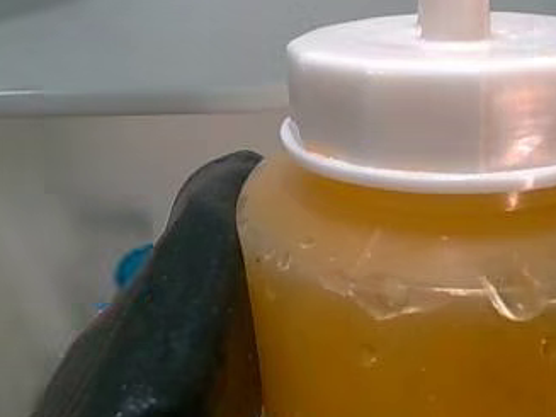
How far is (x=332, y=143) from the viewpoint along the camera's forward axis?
6.1cm

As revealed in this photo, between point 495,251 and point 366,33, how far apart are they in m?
0.025

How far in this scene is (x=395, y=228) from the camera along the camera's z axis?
5.9 cm

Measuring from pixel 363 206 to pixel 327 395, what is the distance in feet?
0.059

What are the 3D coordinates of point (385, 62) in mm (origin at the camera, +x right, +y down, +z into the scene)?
(9, -12, 57)

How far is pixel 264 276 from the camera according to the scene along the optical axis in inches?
2.56

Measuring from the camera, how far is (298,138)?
65mm

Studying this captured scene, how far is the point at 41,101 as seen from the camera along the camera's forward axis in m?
0.191

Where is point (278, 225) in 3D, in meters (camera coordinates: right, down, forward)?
(0.000, 0.002, 0.064)

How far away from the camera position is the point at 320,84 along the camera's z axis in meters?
0.060

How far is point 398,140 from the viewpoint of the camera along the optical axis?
5.8 cm

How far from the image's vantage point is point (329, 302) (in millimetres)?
60

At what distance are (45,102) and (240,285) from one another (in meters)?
0.141

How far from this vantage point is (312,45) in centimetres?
6.4

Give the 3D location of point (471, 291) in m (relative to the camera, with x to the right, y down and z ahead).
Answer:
(0.016, 0.007, 0.055)

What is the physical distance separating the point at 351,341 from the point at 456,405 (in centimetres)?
1.1
